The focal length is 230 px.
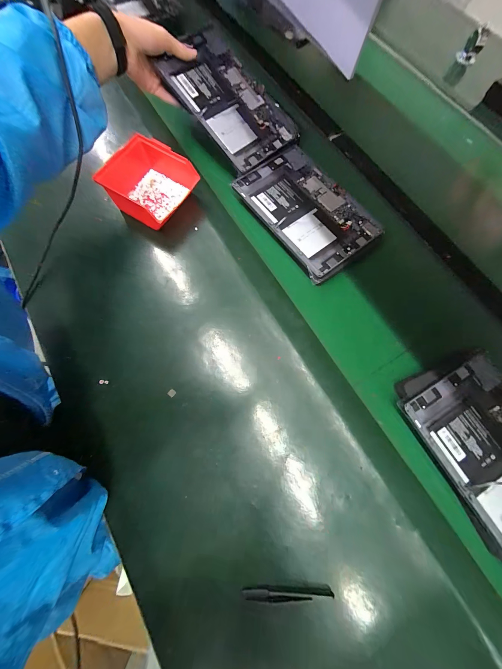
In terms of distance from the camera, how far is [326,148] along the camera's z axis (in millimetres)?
507

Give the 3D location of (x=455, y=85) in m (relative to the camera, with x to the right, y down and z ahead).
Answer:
(0.590, -0.718, 0.651)

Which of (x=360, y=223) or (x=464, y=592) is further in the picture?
(x=360, y=223)

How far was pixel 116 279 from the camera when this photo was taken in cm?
39.6

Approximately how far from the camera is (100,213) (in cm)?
43.2

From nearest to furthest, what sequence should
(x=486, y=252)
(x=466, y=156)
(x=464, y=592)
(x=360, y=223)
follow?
(x=464, y=592) → (x=360, y=223) → (x=466, y=156) → (x=486, y=252)

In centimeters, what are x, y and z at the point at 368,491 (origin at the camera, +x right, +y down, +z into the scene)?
(16.4, 22.0, 31.6)

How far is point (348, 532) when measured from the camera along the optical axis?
30.2 centimetres

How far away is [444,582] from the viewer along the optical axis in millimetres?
284

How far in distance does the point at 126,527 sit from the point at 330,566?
0.274 m

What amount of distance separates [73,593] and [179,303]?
0.424 m

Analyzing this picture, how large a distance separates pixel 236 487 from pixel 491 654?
347 mm

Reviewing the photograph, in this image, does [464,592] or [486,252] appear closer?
[464,592]

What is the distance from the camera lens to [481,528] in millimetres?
296

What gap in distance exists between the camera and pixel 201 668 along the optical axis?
25.7 centimetres

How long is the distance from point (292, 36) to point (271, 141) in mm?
449

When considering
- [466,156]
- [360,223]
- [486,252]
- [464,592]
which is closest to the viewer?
[464,592]

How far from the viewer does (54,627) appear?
288mm

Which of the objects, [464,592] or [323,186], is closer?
[464,592]

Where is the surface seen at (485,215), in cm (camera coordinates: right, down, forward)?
(78.5, -39.8, 75.6)

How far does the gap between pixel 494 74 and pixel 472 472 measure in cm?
104.9

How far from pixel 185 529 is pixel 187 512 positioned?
0.020 metres

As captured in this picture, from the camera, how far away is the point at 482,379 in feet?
1.106
